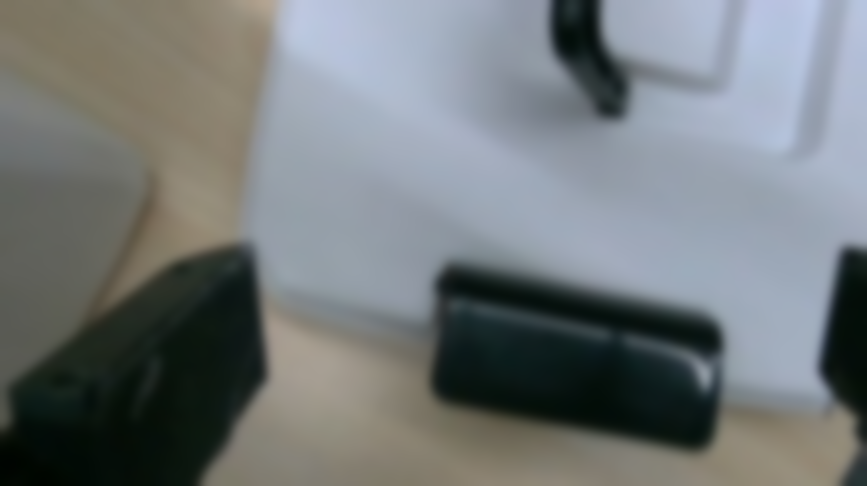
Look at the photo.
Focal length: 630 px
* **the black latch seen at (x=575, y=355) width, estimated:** 29 mm
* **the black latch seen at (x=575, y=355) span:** 66 mm
